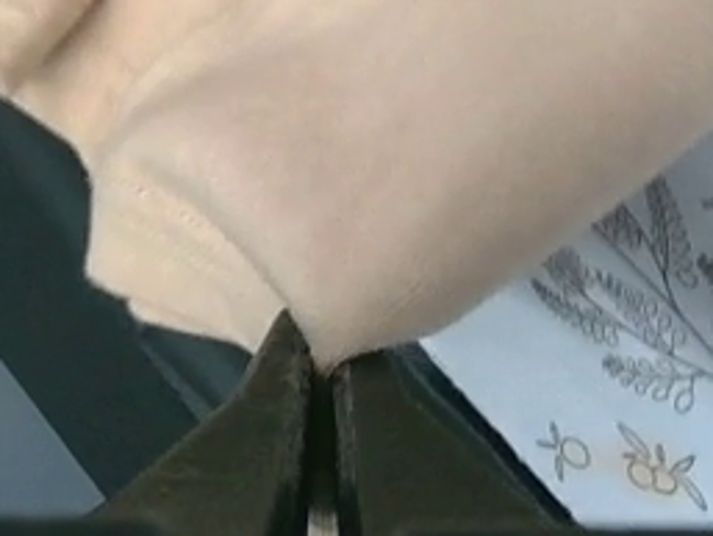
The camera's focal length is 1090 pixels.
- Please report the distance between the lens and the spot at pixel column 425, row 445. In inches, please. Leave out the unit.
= 3.8
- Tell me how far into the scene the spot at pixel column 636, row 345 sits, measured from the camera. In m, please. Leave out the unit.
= 0.186
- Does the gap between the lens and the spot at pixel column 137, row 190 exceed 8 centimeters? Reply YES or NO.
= YES
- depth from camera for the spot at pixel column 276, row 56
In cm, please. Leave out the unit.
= 16.6
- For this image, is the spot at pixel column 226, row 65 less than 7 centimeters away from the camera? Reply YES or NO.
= NO
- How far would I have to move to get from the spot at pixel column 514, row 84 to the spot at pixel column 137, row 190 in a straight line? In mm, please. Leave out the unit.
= 64
